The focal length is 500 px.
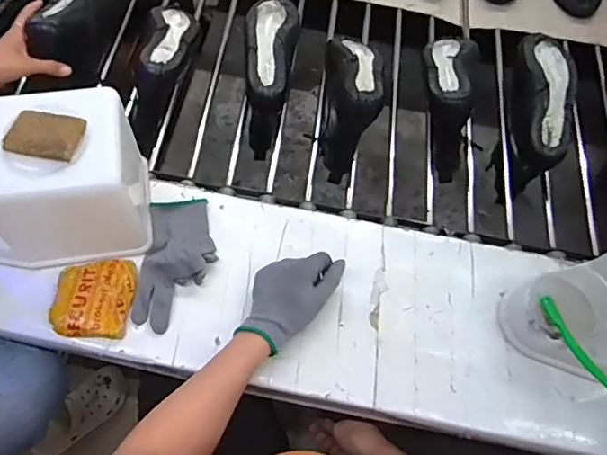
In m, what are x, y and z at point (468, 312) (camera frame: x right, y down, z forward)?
(0.199, 0.103, 0.626)

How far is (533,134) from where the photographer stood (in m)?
0.728

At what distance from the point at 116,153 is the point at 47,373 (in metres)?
0.314

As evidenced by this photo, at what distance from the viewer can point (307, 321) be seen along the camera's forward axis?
0.563 meters

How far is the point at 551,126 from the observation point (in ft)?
2.366

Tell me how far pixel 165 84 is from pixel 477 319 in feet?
1.663

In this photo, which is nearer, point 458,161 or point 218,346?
point 218,346

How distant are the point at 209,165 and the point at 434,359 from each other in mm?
524

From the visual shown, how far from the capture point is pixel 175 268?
1.944 ft

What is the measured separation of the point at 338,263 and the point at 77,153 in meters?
0.311

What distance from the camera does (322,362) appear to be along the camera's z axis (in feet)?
1.909

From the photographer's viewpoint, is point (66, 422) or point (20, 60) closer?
point (20, 60)

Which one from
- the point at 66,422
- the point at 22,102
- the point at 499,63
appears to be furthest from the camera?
the point at 66,422

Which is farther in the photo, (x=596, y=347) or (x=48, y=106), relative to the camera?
(x=596, y=347)

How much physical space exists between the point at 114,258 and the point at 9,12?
0.446m

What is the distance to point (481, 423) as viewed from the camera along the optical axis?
1.900 feet

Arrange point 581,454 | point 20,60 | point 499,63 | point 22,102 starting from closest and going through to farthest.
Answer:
point 22,102, point 581,454, point 20,60, point 499,63

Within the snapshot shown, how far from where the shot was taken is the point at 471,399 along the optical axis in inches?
23.01

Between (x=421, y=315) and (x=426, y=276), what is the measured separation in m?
0.051

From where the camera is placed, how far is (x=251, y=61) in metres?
0.735

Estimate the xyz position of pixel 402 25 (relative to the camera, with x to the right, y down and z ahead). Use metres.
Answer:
(0.169, -0.347, 0.878)

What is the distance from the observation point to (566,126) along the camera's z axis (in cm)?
73.7

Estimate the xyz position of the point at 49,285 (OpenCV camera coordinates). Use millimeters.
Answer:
(-307, 70, 591)
